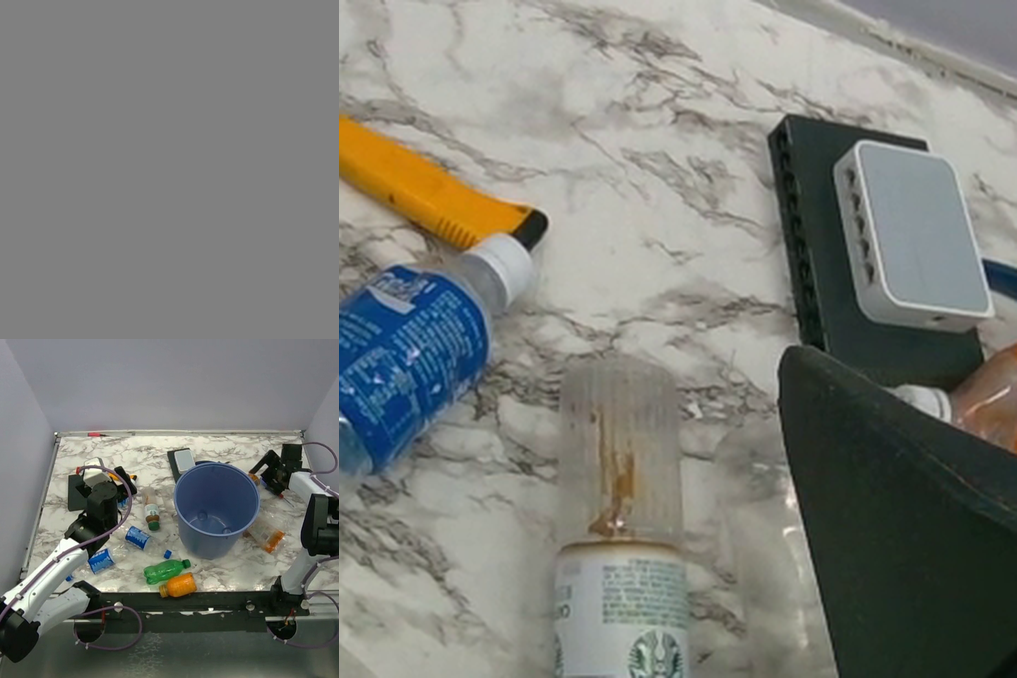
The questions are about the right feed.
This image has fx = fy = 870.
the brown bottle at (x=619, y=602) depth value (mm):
324
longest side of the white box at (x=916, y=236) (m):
0.106
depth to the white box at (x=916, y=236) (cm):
46.6
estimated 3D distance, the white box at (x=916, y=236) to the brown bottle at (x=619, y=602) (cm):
26.3
